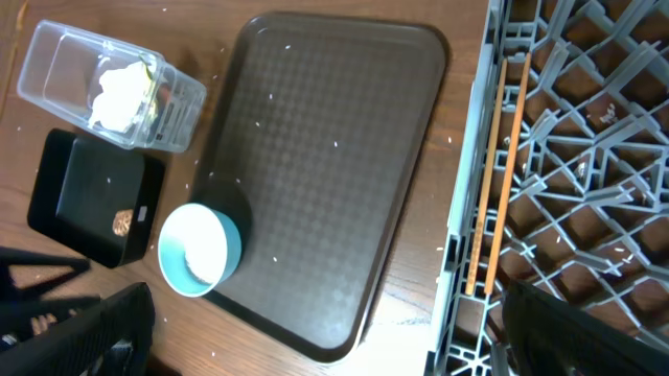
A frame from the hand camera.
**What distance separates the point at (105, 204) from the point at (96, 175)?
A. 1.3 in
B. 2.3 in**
B

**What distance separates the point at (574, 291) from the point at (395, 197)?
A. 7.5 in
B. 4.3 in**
A

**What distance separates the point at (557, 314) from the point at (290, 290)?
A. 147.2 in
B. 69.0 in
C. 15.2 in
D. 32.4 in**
C

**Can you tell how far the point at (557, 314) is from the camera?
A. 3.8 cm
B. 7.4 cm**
B

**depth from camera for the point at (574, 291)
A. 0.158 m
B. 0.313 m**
B

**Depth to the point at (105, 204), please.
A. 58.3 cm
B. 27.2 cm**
A

